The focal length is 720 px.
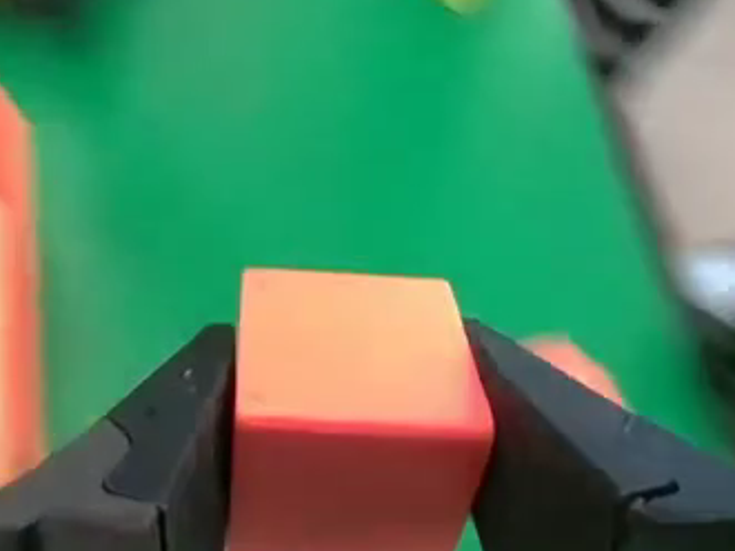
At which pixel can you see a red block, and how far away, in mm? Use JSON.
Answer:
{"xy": [354, 412], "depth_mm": 83}

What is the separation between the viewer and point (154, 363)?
28.9 centimetres

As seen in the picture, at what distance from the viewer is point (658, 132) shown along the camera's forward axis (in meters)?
1.445

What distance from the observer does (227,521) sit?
0.090 meters

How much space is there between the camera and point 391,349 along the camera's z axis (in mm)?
92

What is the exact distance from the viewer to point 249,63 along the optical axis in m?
0.376

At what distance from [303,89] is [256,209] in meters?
0.081

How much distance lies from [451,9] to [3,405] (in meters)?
0.331

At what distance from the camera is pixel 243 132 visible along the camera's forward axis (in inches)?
13.97

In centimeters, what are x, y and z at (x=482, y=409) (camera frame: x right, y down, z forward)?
(1.3, 1.6, 8.8)

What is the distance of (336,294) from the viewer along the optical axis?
0.099 m

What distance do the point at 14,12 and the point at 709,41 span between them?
1620 mm

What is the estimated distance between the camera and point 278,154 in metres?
0.354

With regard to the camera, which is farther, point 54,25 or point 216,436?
point 54,25

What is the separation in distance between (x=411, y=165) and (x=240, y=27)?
4.83 inches

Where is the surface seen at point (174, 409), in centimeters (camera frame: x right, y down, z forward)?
(-2.0, 1.4, 7.4)

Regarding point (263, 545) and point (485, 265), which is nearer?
point (263, 545)

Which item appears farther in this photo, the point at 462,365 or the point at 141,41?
the point at 141,41
